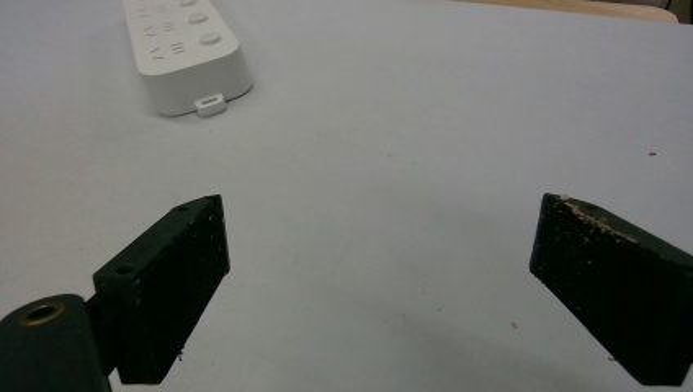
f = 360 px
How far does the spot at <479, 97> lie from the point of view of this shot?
23.6 centimetres
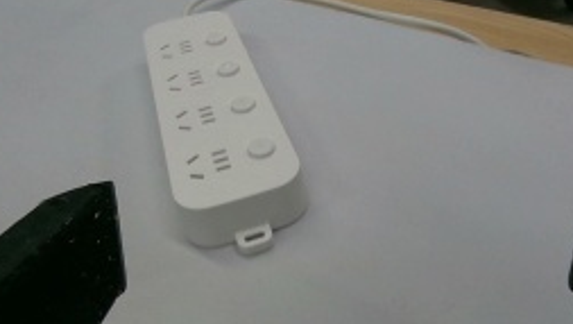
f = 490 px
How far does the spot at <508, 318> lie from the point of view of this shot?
21.3 centimetres
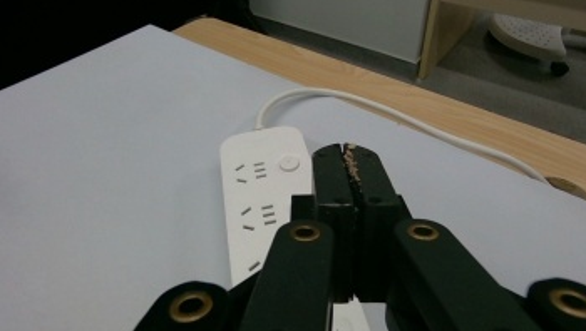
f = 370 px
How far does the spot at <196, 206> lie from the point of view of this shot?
29.0 centimetres
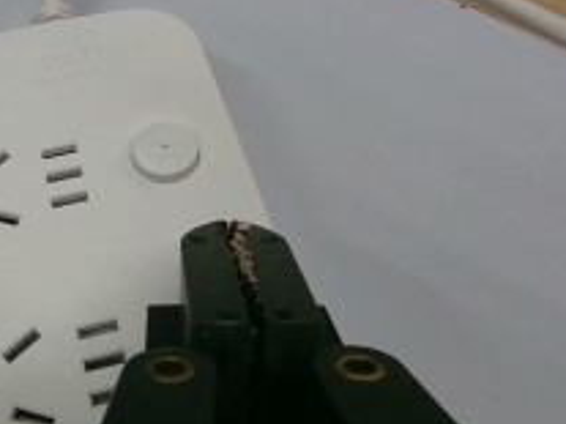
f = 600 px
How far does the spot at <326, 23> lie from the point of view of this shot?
20.0 centimetres
